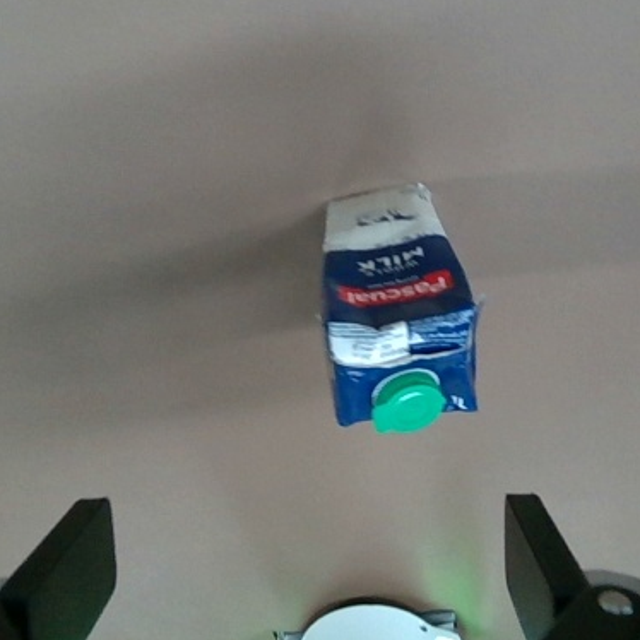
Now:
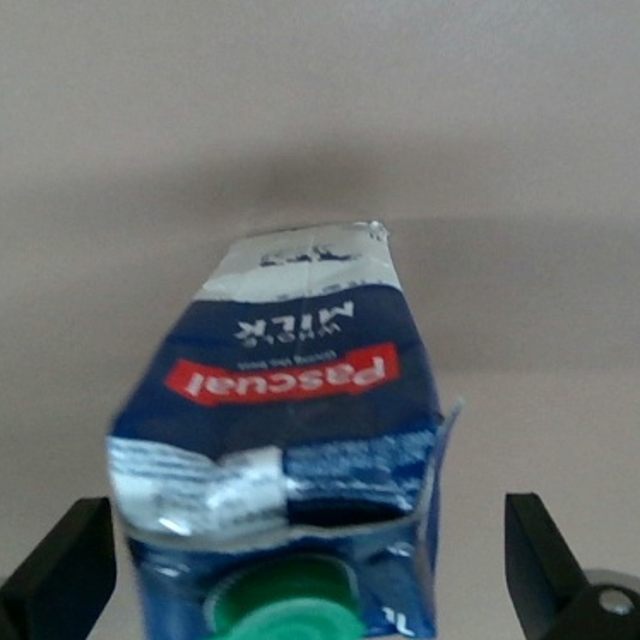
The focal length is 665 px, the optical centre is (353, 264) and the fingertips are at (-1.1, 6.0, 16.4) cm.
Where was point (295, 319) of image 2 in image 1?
[389, 258]
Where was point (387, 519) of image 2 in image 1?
[453, 349]
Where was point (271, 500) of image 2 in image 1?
[402, 344]
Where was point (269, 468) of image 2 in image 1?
[402, 329]
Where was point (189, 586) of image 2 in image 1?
[365, 383]
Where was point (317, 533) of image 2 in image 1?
[423, 357]
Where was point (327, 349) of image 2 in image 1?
[413, 274]
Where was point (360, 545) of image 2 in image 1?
[441, 362]
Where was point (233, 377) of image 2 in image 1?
[367, 292]
